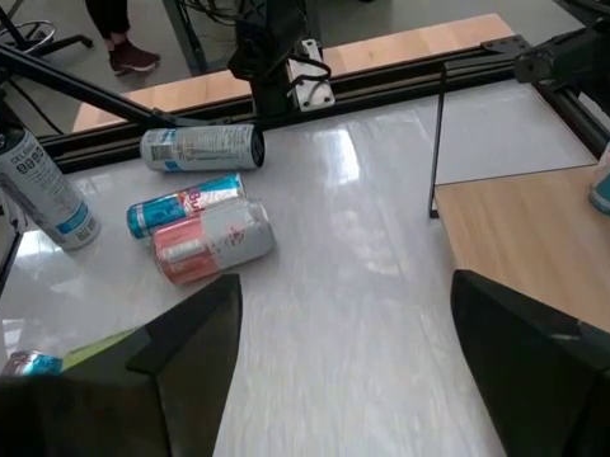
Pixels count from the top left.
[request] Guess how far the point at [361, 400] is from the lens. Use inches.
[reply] I'd say 13.9 inches.
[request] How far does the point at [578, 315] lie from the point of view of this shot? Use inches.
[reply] Maybe 12.7 inches.
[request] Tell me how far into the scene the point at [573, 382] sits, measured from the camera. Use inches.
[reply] It's about 2.6 inches away.
